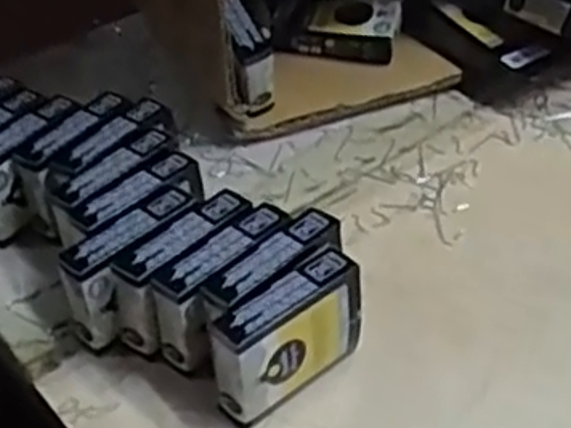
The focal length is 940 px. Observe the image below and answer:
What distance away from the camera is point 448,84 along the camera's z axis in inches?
23.97

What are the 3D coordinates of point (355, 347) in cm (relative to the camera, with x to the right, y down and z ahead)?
(3.3, 6.3, 44.9)

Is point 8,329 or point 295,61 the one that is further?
point 295,61

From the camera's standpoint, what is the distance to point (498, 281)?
1.589ft

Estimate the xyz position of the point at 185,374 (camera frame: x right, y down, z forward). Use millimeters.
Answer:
(-47, 75, 439)

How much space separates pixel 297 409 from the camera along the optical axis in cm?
42.7

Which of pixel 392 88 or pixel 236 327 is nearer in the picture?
pixel 236 327

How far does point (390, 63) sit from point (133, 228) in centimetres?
25.3

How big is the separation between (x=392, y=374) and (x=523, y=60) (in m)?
0.24

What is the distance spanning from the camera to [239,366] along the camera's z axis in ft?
1.29

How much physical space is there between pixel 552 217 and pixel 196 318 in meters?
0.21

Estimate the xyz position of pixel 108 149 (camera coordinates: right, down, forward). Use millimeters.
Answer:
(-92, -33, 485)

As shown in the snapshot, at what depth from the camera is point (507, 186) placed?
53.8cm

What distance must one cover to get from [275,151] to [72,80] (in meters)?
0.15

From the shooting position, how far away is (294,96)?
23.56 inches

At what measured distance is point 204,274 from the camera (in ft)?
1.36

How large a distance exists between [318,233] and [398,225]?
0.10 m

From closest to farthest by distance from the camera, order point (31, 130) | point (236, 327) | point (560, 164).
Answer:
1. point (236, 327)
2. point (31, 130)
3. point (560, 164)

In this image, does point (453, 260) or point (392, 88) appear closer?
point (453, 260)

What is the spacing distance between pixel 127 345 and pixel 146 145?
10.4 cm

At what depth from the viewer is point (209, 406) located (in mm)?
429

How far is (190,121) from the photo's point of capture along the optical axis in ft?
1.93

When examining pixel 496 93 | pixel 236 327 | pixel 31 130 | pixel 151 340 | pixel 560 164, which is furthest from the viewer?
pixel 496 93
